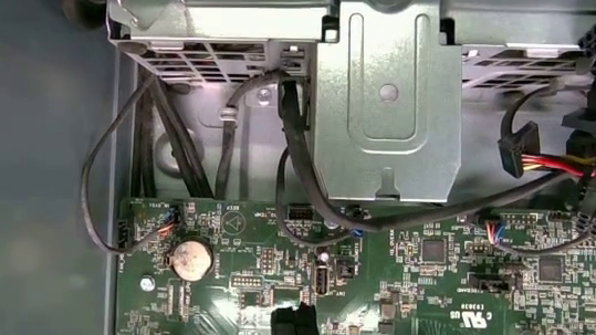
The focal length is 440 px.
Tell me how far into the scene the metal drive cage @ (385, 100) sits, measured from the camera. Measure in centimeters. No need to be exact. Approx. 14 centimeters.
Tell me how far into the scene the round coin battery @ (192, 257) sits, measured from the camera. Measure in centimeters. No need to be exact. Approx. 22 centimeters.
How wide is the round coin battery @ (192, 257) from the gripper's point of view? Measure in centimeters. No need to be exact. Approx. 2 centimeters.
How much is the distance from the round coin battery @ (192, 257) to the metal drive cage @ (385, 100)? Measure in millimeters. Approx. 128 millimeters.
